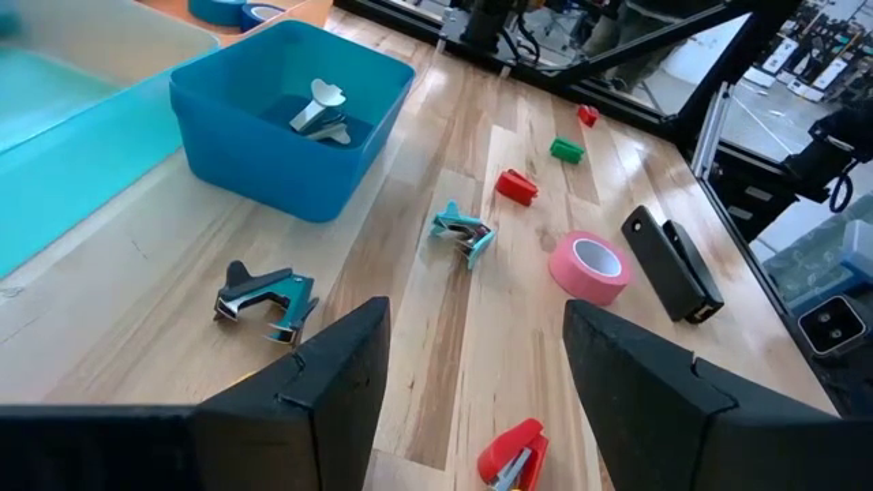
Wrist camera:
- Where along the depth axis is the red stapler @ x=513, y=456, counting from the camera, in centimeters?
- 21.7 centimetres
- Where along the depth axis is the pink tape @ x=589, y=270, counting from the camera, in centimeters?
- 33.9 centimetres
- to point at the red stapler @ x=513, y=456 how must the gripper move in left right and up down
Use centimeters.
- 2.6 centimetres right; 11.5 centimetres down
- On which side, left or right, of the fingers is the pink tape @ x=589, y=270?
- right
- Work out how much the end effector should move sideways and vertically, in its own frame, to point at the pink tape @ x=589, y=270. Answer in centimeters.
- 10.5 centimetres right; 7.6 centimetres down
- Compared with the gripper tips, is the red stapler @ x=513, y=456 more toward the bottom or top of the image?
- bottom
